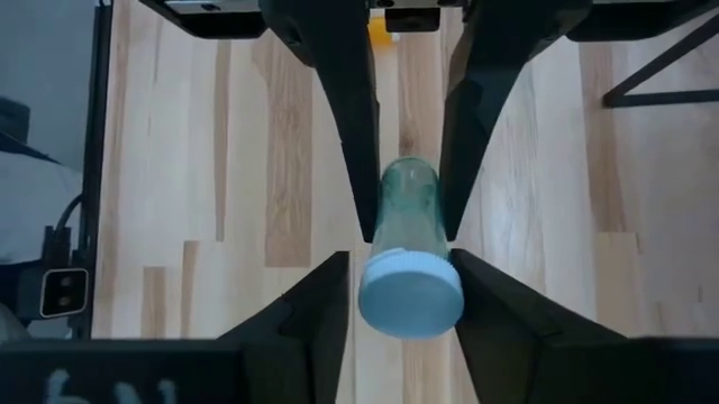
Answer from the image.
<question>Let me know the depth of the white cap. Use a full sentence.</question>
<answer>By my estimate, the white cap is 0.083 m from the camera.</answer>
